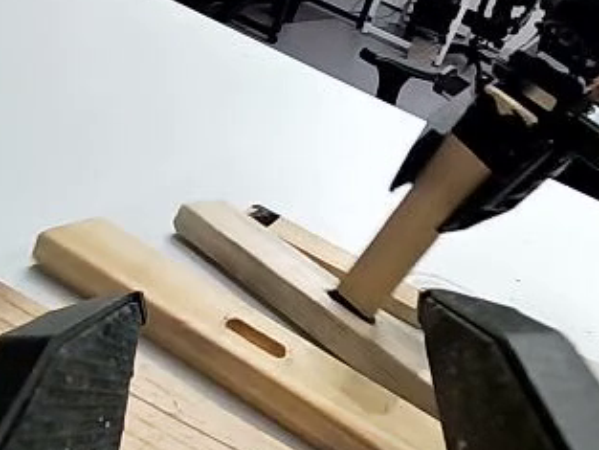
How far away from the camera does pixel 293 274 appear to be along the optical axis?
306 mm

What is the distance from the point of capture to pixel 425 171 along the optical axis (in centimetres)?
28.5

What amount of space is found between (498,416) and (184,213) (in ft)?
0.899

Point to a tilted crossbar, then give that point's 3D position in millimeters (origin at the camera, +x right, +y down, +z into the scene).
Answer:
(418, 223), at (57, 0, 284)

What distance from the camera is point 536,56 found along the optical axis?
27.1cm

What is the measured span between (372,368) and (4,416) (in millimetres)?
240

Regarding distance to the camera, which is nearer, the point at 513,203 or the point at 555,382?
the point at 555,382

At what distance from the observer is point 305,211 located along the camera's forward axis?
16.55 inches

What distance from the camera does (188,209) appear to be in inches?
12.82

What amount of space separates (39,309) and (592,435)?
0.677ft

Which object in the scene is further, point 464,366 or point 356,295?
point 356,295

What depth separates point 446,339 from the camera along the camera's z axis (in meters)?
0.087

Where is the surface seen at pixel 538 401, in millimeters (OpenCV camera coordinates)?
(26, 19, 63)

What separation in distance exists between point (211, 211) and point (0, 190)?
11.6cm

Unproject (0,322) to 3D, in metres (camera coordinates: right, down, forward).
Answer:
(-0.108, 0.035, 0.201)

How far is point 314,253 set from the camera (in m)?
0.340

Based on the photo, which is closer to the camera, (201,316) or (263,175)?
(201,316)

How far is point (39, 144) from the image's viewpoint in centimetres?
36.5
